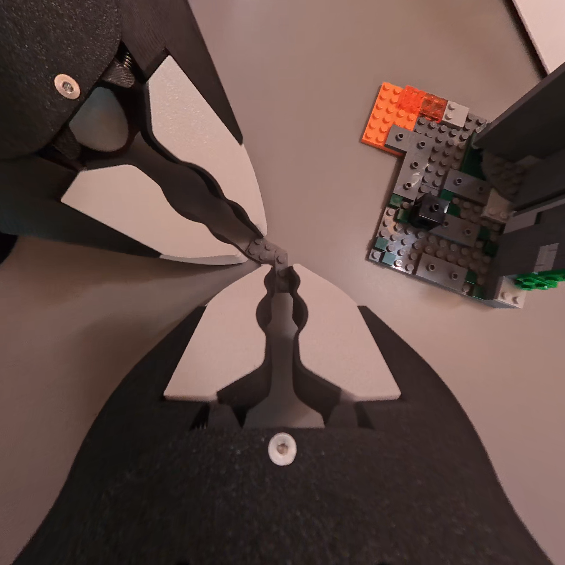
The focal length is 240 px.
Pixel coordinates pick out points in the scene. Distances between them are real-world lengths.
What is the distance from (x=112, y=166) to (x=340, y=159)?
0.463ft

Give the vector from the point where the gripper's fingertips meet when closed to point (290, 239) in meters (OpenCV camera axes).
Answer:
(0.006, -0.021, 0.021)

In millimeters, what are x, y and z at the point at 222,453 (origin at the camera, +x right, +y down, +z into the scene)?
(-12, 35, 49)

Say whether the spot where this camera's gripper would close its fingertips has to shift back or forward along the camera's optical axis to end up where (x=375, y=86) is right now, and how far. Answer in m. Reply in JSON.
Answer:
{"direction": "forward", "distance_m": 0.032}

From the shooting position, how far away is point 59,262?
15.8 cm

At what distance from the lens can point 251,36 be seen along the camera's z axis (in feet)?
0.58

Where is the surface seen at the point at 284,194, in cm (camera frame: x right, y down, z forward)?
(0.1, -6.2, 16.8)

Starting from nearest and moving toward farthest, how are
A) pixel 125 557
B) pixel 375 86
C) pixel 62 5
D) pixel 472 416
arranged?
pixel 125 557
pixel 62 5
pixel 472 416
pixel 375 86

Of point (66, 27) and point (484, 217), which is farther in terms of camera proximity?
point (484, 217)

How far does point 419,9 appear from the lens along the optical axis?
7.20 inches

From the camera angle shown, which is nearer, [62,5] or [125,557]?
[125,557]

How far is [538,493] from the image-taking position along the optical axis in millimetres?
153

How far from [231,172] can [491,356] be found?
0.20 m

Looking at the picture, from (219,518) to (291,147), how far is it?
0.19 meters

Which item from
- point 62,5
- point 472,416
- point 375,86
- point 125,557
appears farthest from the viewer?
point 375,86

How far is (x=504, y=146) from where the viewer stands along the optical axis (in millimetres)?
155

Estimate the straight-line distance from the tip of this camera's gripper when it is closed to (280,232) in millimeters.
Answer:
34

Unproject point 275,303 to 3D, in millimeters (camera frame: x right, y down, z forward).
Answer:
(-5, 14, 160)

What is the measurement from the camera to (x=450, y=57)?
7.08 inches

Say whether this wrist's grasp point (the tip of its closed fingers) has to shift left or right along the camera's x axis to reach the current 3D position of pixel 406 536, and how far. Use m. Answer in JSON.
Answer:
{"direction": "right", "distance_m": 0.020}

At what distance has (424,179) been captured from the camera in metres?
0.17

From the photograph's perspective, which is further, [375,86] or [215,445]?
[375,86]

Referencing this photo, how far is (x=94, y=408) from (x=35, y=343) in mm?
57

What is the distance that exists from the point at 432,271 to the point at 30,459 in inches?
11.06

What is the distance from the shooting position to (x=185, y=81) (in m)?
0.09

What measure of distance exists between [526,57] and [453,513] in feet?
0.98

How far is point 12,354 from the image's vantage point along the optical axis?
152 mm
